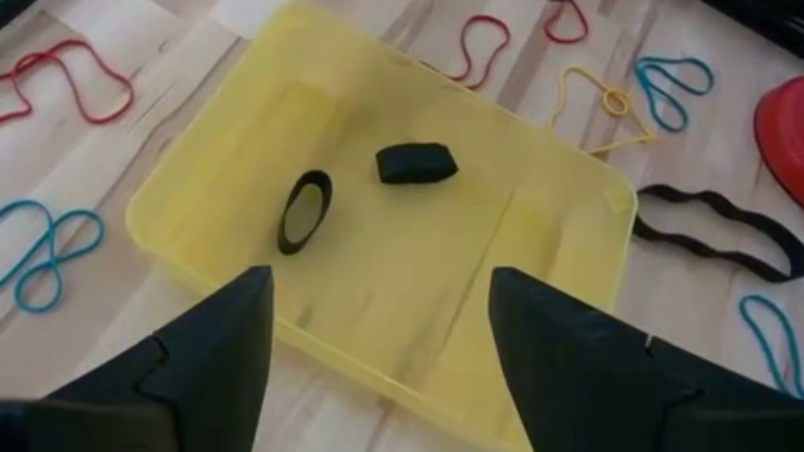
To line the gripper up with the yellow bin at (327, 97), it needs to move 0.7 in left.
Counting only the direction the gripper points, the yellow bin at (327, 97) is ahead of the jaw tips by 11.8 in.
